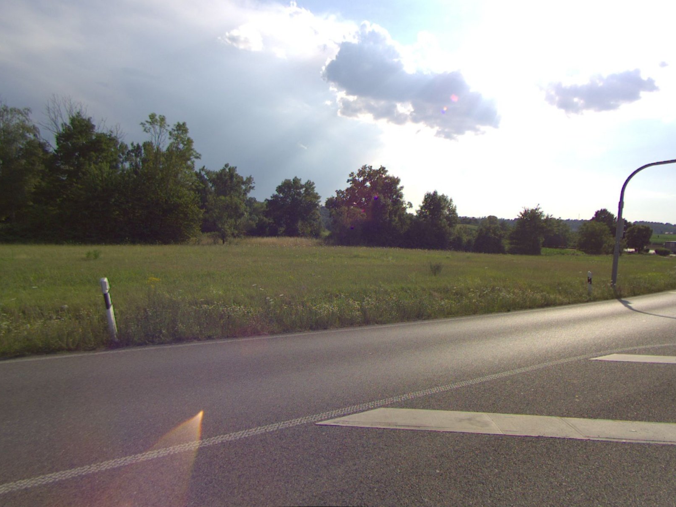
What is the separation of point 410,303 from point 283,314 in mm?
3466

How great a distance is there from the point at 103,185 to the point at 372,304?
38.1m

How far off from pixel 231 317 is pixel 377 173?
71.9 m

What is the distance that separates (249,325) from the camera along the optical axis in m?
8.11

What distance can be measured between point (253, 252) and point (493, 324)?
510 inches

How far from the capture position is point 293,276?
497 inches

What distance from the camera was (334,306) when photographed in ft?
31.2

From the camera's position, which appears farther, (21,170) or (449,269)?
(21,170)

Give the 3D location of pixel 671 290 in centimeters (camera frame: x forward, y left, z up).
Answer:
(1936, -1511, -161)

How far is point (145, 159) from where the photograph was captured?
150 feet

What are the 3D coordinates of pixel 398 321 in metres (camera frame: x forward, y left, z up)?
(9.45, -1.36, -1.48)

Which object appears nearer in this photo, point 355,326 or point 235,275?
point 355,326

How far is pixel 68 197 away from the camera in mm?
42627

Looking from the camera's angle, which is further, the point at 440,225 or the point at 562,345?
the point at 440,225

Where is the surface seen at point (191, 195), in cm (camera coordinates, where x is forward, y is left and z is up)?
(4382, 1561, 590)

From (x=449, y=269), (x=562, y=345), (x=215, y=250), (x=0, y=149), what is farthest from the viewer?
(x=0, y=149)

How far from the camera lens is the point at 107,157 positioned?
45.8m

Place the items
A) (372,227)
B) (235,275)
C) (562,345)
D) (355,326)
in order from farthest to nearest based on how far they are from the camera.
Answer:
(372,227)
(235,275)
(355,326)
(562,345)

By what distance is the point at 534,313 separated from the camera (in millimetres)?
11051

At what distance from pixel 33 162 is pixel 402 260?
170 feet

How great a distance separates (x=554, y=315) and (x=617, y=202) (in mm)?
11706

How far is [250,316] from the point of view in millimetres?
8432

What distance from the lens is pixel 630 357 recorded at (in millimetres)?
6521
